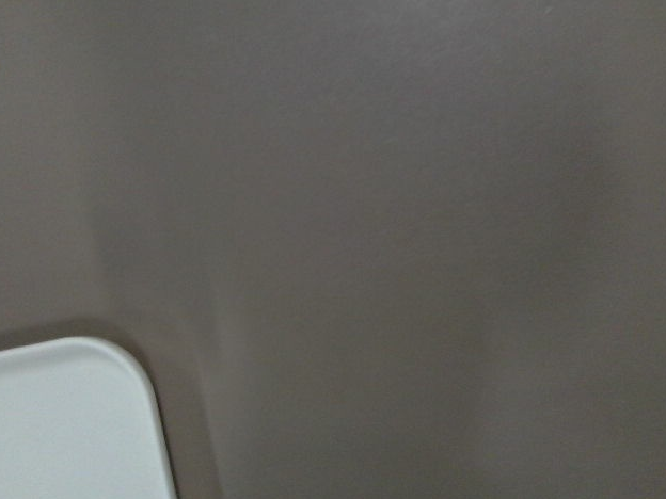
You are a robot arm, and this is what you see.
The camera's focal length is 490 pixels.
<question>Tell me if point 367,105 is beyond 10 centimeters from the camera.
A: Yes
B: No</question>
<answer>A</answer>
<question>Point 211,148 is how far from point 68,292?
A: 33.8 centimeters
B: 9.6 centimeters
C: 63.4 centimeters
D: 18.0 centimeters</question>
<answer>B</answer>
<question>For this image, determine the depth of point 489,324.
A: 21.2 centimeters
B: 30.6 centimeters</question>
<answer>A</answer>
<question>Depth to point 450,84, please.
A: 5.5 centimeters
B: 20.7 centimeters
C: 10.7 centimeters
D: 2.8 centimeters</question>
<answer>B</answer>
